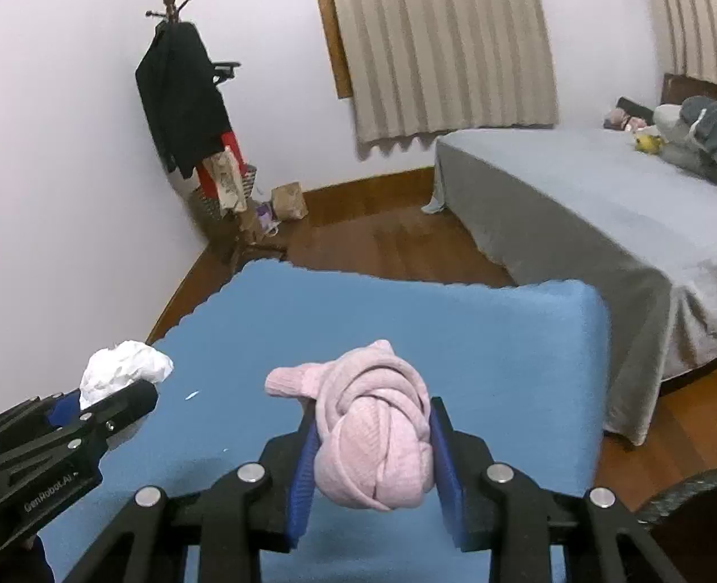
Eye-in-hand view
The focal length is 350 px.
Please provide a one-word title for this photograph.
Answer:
Bedroom
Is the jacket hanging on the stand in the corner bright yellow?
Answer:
No, the jacket hanging on the stand is dark, close to black.
In the actual world, the white wad at (x=124, y=368) is how far from the surface at (x=291, y=159)?
Answer:
roughly 2.46 m
How distant is the pink knotted cloth ball at (x=374, y=440) from the wooden floor at (x=386, y=241)?
Answer:
roughly 1.83 m
For this photo, is the white wad at (x=124, y=368) or the wooden floor at (x=386, y=241) closer to the camera?
Answer:
the white wad
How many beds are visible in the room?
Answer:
One
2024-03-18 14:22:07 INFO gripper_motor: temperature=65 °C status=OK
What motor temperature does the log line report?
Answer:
The log line reports a motor temperature of 65 °C.
